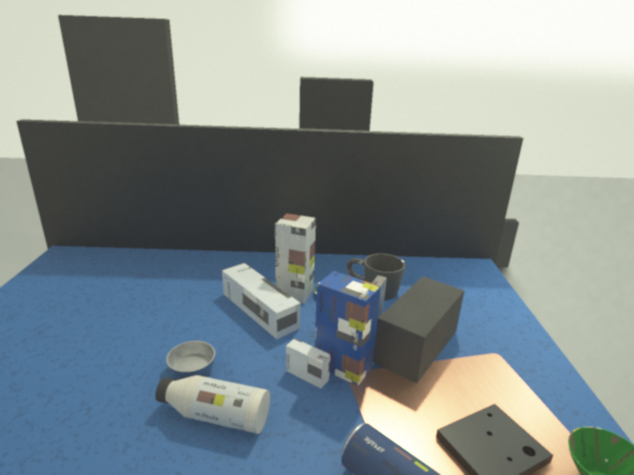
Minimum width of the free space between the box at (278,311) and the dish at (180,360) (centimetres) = 10.2
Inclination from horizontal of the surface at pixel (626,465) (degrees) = 58
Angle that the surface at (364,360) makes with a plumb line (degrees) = 0
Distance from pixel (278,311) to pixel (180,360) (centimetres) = 15.9
